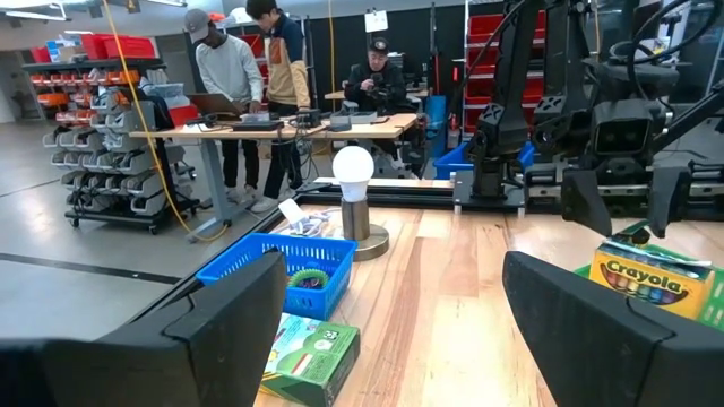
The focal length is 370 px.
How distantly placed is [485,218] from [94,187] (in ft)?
9.903

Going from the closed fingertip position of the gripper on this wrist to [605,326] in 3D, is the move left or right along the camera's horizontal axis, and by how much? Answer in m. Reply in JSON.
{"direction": "right", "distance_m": 0.035}

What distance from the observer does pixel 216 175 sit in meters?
2.770

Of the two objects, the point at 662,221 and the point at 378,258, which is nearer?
the point at 662,221

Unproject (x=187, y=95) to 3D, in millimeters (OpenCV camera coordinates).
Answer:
(-1234, -772, 2525)

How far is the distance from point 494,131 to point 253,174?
3.013m

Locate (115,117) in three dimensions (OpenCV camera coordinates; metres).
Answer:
(-1.646, -0.593, 2.396)

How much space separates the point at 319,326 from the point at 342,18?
3.968m

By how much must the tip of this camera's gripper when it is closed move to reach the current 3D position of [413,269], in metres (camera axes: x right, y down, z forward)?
(0.054, 0.065, 0.378)

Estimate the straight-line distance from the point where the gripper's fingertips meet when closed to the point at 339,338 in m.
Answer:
0.245

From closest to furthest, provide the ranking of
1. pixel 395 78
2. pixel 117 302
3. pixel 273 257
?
pixel 273 257, pixel 117 302, pixel 395 78

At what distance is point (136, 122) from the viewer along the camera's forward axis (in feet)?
7.835

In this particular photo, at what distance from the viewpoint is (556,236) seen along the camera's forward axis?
545 mm

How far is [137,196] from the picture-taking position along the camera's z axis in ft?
8.497

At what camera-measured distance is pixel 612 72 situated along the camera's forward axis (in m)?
0.398

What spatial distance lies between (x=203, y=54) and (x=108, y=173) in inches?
44.22

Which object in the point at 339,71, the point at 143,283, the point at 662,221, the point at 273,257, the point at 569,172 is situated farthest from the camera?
the point at 339,71

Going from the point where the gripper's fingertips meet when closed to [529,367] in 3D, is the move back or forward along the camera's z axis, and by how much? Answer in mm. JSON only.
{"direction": "forward", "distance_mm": 210}

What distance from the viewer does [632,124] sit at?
359 mm

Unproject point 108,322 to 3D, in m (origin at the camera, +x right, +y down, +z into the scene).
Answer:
(-1.235, 0.558, 1.740)

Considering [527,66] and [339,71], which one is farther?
[339,71]

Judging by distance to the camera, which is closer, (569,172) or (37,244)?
(569,172)

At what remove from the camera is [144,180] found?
260.3 cm

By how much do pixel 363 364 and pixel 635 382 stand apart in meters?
0.301

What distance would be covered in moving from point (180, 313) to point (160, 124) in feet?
8.703

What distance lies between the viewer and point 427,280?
1.507 feet

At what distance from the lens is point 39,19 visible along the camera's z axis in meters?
4.766
